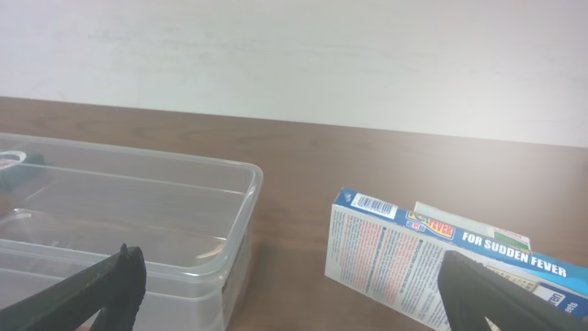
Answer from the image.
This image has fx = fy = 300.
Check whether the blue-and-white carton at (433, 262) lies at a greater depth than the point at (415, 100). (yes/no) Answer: no
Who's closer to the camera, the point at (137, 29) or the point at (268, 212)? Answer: the point at (268, 212)
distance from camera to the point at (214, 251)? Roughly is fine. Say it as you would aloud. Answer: thirty-one centimetres
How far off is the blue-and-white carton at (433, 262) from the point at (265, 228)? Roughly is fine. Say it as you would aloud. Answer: nineteen centimetres
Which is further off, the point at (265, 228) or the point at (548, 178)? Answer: the point at (548, 178)
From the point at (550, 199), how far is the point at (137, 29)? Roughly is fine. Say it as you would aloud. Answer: seventy-three centimetres
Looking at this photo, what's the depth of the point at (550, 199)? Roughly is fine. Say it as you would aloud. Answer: forty-three centimetres
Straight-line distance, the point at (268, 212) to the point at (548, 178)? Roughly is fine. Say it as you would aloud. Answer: forty-six centimetres
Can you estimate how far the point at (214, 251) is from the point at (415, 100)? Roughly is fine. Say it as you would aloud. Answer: forty-five centimetres
